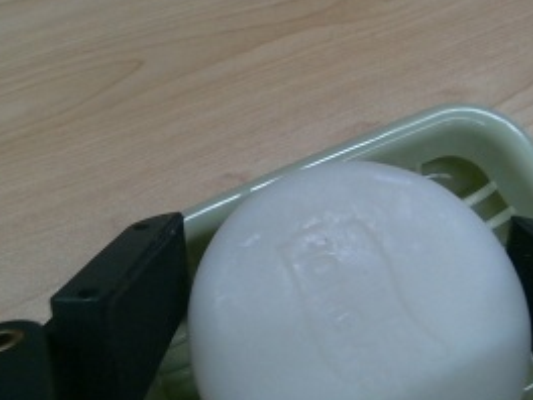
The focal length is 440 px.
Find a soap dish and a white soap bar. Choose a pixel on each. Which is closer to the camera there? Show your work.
Soap dish: pixel (457, 142), depth ≈ 12.2 cm
White soap bar: pixel (358, 320), depth ≈ 6.7 cm
Depths: 6.7 < 12.2
Closer: white soap bar
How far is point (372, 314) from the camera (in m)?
0.067
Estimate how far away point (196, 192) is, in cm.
14.5
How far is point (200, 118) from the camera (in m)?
0.156
